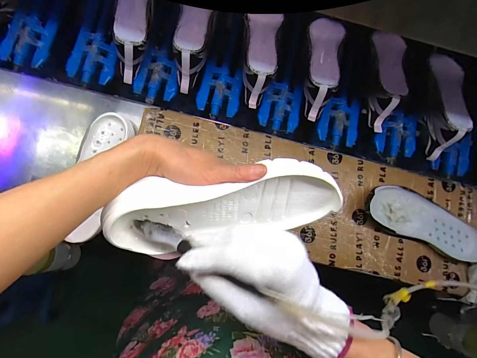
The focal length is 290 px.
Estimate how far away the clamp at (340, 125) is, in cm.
64.6
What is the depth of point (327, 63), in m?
0.551
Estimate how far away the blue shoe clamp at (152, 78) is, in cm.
61.0
